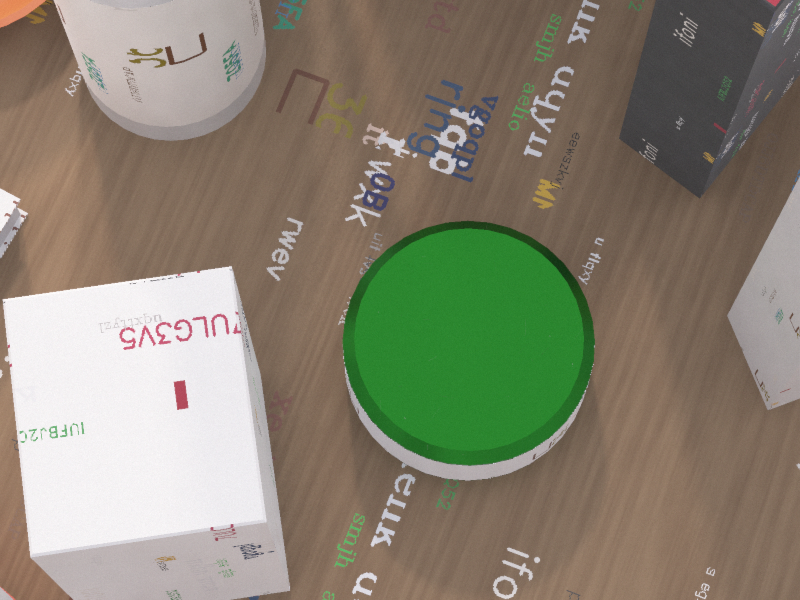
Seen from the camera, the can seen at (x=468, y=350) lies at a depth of 76 cm.
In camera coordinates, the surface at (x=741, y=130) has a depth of 78 cm.
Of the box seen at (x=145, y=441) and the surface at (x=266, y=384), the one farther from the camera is the surface at (x=266, y=384).
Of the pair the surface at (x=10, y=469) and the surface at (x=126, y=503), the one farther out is the surface at (x=10, y=469).
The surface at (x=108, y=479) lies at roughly 65 cm from the camera.
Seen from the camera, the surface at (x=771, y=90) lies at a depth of 78 cm.
